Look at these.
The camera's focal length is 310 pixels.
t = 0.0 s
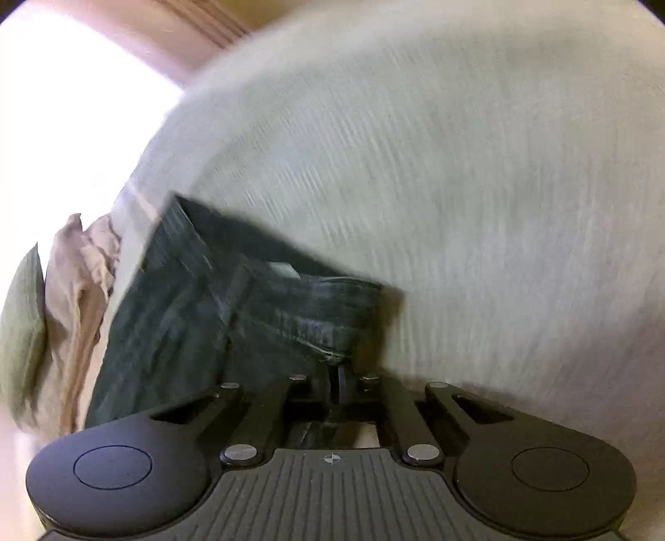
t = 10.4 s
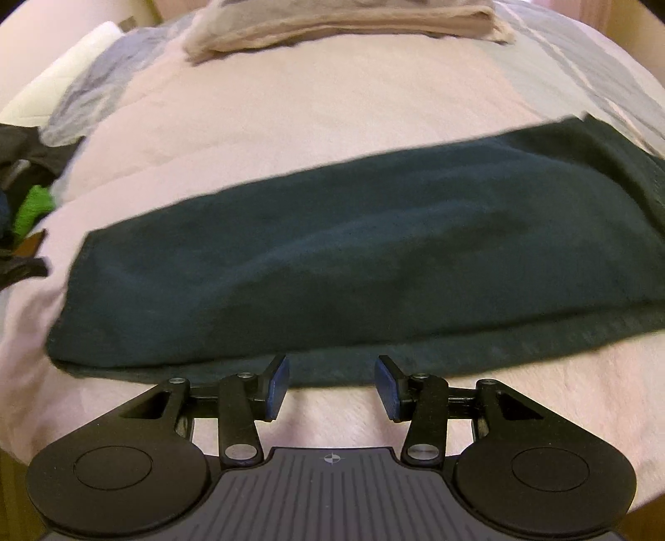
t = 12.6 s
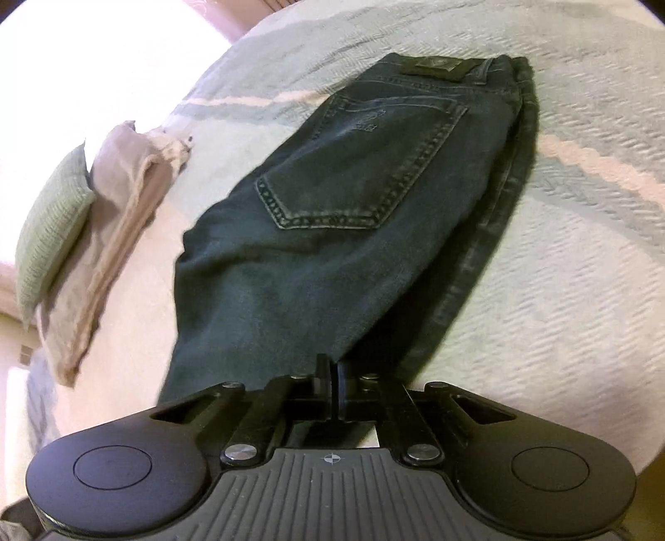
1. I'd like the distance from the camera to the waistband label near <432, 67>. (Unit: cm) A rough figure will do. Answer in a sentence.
Along the camera's viewing axis, the waistband label near <432, 67> is 27 cm out.
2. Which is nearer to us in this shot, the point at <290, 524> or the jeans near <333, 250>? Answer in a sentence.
Looking at the point at <290, 524> and the jeans near <333, 250>, the camera sits closer to the point at <290, 524>.
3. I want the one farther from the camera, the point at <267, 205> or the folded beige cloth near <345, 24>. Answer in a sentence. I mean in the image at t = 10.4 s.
Given the point at <267, 205> and the folded beige cloth near <345, 24>, the farther one from the lens is the folded beige cloth near <345, 24>.
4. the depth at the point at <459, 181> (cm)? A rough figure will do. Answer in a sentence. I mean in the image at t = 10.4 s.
Relative to the camera, the point at <459, 181> sits at a depth of 22 cm.
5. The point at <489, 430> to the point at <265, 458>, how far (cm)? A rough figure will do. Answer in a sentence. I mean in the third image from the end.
The point at <489, 430> and the point at <265, 458> sit about 5 cm from each other.
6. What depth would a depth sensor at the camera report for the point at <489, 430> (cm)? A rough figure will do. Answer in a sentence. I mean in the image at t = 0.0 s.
From where the picture was taken, the point at <489, 430> is about 6 cm away.
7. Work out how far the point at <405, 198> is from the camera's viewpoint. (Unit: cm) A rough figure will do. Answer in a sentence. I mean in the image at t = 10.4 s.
From where the picture was taken, the point at <405, 198> is about 22 cm away.
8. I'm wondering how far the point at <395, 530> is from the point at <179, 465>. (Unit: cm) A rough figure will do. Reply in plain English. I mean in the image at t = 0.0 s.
Straight-line distance, the point at <179, 465> to the point at <395, 530>: 4 cm.
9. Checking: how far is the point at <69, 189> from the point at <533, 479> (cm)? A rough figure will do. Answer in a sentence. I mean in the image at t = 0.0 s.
Measured in 3D, the distance from the point at <69, 189> to the point at <533, 479> is 173 cm.
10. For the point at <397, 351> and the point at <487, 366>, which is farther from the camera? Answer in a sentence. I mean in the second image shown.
Ranking the point at <397, 351> and the point at <487, 366> by depth, the farther comes out as the point at <397, 351>.
